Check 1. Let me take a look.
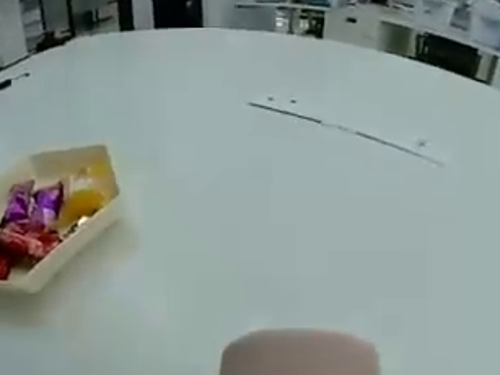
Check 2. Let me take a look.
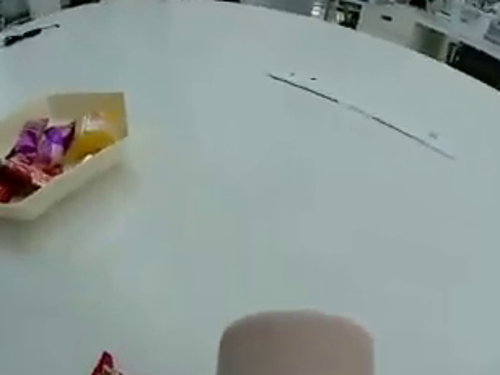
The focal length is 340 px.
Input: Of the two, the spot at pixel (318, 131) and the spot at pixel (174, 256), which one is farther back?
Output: The spot at pixel (318, 131).
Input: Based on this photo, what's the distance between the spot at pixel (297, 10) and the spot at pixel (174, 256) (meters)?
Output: 3.378 meters.
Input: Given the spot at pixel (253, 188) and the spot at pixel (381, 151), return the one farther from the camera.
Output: The spot at pixel (381, 151).
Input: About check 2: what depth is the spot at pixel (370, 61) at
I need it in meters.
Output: 0.683 meters.
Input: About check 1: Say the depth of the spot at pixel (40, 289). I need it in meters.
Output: 0.241 meters.
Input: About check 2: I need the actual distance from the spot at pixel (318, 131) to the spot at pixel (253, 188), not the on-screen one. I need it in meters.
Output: 0.135 meters.
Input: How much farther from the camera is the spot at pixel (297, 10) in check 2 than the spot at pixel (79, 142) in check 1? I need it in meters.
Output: 2.588 meters.
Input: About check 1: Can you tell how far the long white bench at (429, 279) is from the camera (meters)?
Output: 0.235 meters.
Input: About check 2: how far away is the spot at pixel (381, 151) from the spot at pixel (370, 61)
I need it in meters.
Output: 0.410 meters.
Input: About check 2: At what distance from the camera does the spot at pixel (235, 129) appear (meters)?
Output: 0.374 meters.
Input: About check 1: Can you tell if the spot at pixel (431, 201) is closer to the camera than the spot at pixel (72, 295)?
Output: No.
